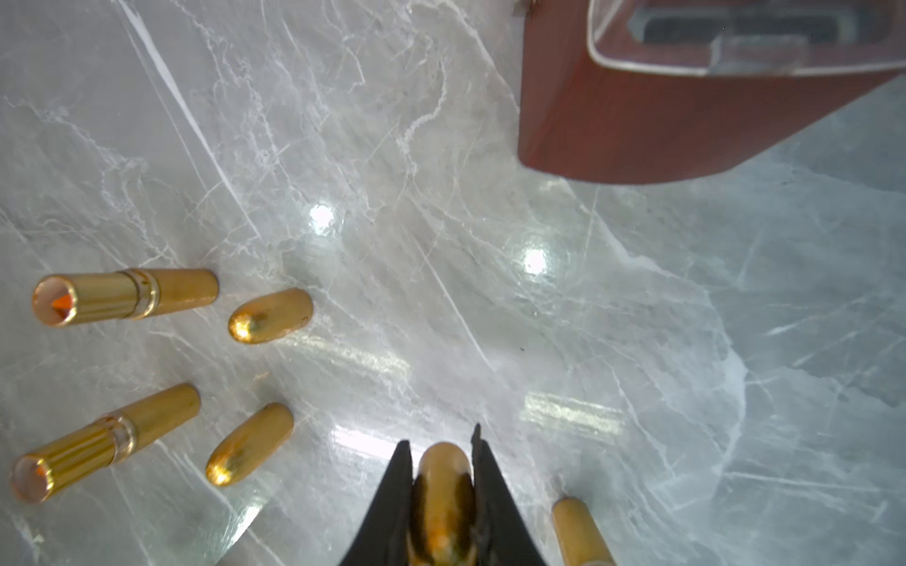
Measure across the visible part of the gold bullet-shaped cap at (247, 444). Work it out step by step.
Actual size ≈ 1.8 cm
Edges: (234, 430), (264, 461)
Size in the image = √((264 - 234)² + (461 - 430)²) = 43 px
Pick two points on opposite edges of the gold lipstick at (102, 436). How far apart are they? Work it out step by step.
Actual size ≈ 1.7 cm
Edges: (95, 420), (115, 462)
Size in the image = √((115 - 95)² + (462 - 420)²) = 47 px
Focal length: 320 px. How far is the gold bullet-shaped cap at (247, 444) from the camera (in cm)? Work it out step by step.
Distance from the camera = focal length × actual size / size in the image = 320 × 1.8 / 43 = 13.4 cm
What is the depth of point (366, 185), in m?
0.152
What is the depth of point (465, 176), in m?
0.148
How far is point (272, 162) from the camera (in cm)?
15.6
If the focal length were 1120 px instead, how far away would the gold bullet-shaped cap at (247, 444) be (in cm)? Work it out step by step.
Distance from the camera = focal length × actual size / size in the image = 1120 × 1.8 / 43 = 46.9 cm
